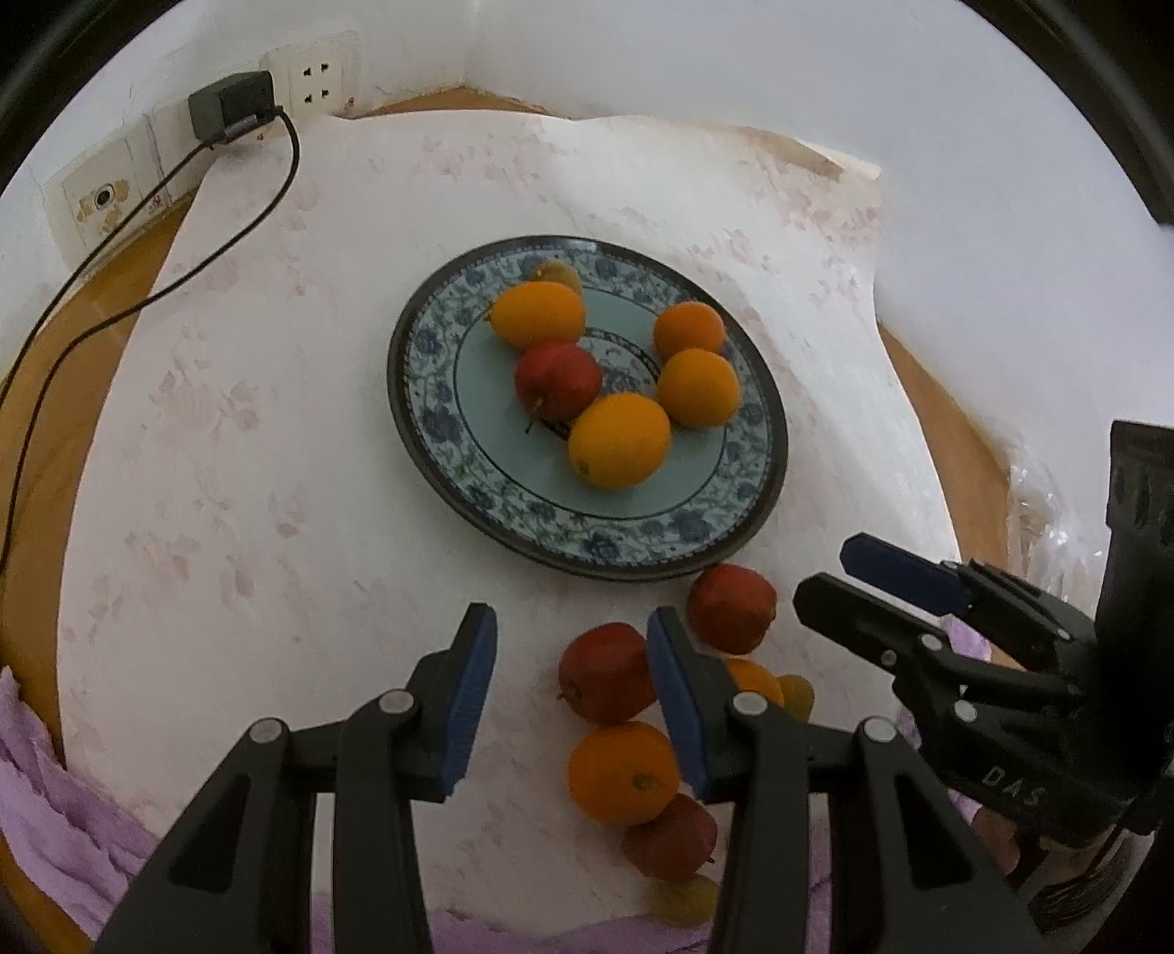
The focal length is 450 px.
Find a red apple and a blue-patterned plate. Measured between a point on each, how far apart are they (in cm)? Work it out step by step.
Red apple: at (556, 376), depth ≈ 15.5 cm
Blue-patterned plate: at (511, 481), depth ≈ 16.1 cm
Offset across the image ≈ 4.1 cm
Depth offset = 16.1 - 15.5 = 0.6 cm
Straight-line distance = √(offset across the image² + depth offset²) = √(4.1² + 0.6²) = 4.1 cm
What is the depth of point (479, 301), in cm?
18.8
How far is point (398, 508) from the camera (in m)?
0.152
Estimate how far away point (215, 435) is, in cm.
14.0
